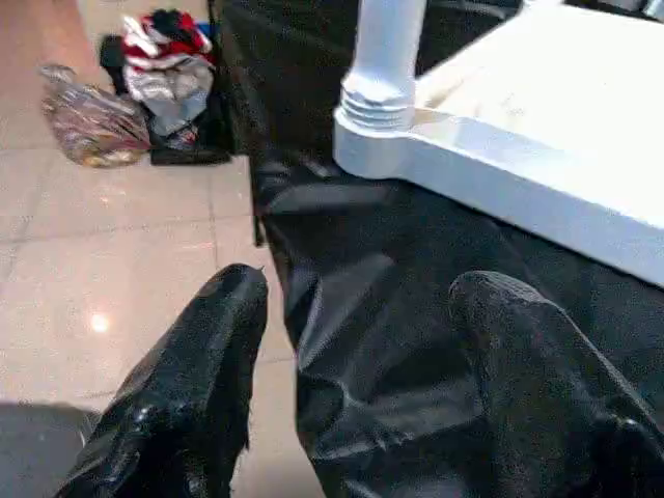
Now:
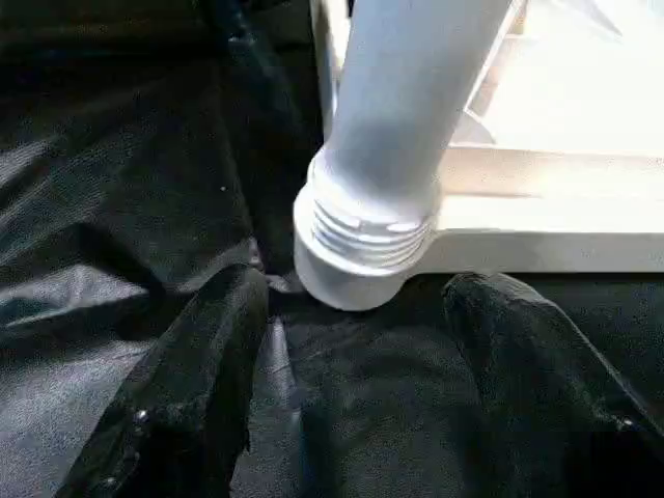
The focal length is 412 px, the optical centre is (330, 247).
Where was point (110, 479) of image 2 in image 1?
on the gripper
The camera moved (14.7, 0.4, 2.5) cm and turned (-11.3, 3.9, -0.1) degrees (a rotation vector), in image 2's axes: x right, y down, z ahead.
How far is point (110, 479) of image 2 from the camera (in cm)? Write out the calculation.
Match in image 1: it moves with the camera, so can't triangulate
Depth ≈ 5.3 cm
